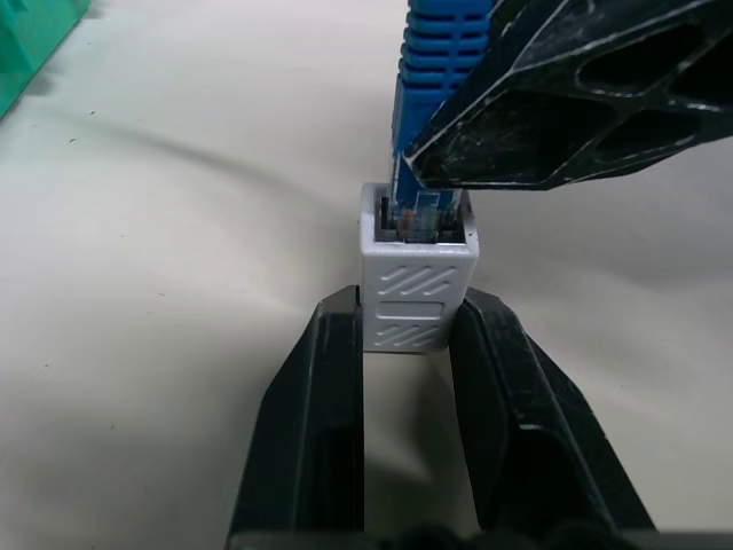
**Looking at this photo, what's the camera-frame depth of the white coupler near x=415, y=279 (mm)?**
Roughly 81 mm.

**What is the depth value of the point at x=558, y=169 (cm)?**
Roughly 6.6 cm.

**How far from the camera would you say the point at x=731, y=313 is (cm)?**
Roughly 11.0 cm.

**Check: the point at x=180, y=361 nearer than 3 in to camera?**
Nope.

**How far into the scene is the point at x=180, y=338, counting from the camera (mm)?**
Roughly 104 mm.

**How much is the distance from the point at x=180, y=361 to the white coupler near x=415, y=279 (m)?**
Roughly 0.057 m.

